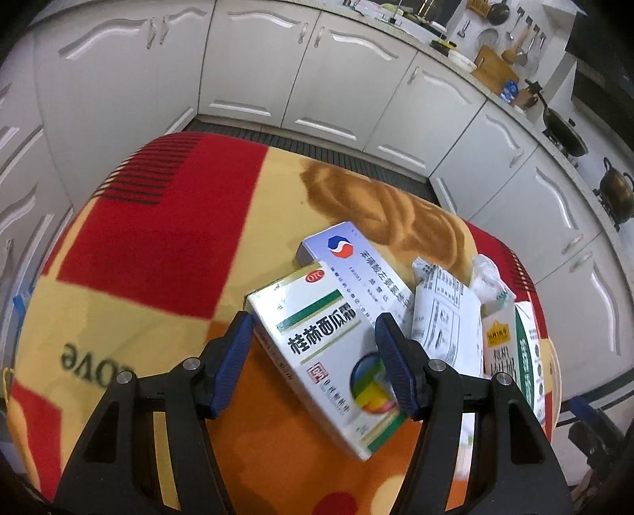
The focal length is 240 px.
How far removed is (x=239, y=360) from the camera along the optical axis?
9.3 cm

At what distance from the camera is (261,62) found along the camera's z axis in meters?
0.804

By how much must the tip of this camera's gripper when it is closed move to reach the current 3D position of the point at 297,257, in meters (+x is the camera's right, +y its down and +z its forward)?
(-0.011, -0.036, 0.032)

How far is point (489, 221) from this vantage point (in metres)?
0.861

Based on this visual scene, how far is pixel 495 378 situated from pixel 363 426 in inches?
2.53

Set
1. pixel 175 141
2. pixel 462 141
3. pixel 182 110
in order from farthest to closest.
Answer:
pixel 462 141, pixel 182 110, pixel 175 141

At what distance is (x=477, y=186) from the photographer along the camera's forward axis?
93.9 centimetres

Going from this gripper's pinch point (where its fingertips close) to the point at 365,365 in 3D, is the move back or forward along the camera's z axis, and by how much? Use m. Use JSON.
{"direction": "back", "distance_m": 0.019}

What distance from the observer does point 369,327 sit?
0.124 meters

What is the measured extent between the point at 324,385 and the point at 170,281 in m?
0.105

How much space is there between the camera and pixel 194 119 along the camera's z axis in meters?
1.006

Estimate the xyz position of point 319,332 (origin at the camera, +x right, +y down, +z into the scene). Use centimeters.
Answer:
(0.3, 3.5, 11.5)

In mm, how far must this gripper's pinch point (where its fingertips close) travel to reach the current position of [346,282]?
32

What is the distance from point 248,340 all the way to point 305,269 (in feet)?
0.159

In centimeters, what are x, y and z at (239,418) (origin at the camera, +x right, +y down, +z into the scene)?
(-3.9, 8.2, 10.3)

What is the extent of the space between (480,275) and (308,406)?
176mm

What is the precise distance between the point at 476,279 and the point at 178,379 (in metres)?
0.219

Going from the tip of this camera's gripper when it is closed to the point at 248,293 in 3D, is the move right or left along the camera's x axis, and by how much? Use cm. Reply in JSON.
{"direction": "left", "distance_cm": 3.9}

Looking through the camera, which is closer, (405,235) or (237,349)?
(237,349)

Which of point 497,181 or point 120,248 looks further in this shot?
point 497,181

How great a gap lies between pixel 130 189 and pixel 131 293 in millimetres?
92

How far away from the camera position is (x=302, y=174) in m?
0.216

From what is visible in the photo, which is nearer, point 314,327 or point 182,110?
point 314,327

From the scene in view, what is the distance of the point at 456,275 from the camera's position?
211 millimetres

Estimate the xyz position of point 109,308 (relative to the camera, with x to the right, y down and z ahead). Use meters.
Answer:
(-0.122, 0.029, 0.105)

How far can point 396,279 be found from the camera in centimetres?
15.6

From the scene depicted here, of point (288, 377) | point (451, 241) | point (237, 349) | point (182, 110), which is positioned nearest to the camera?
point (237, 349)
